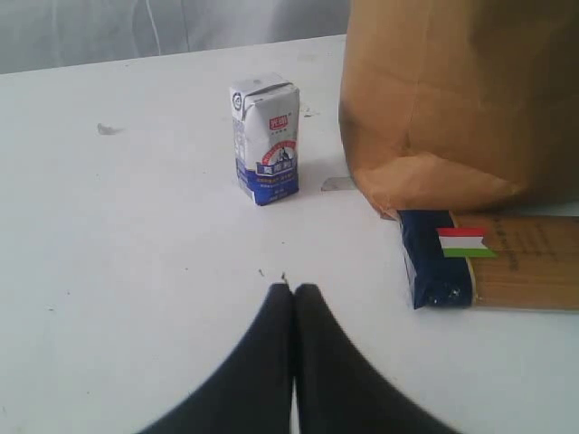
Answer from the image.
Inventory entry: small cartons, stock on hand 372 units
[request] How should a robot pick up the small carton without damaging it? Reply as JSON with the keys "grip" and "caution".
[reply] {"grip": "Hold it gently by two opposite sides and keep it upright", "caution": "Avoid squeezing hard, since the carton could crush or leak"}
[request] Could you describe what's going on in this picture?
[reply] A small carton stands on a pale surface, with a large brown paper-like object to its right. In front of that lies a flat package in dark blue and brown, and a dark pointed shape, probably part of the gripper, reaches in from the bottom edge.
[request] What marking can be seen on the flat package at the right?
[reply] Red, white and green stripes
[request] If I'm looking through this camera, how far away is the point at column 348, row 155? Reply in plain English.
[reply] By my estimate, the point at column 348, row 155 is 407 mm from the camera.
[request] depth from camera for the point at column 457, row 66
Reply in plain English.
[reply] The camera is separated from the point at column 457, row 66 by 281 mm.
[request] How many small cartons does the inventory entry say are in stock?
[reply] The entry lists 372 units in stock.
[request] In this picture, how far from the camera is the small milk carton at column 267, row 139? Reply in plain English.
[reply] The distance between the lens and the small milk carton at column 267, row 139 is 353 mm.
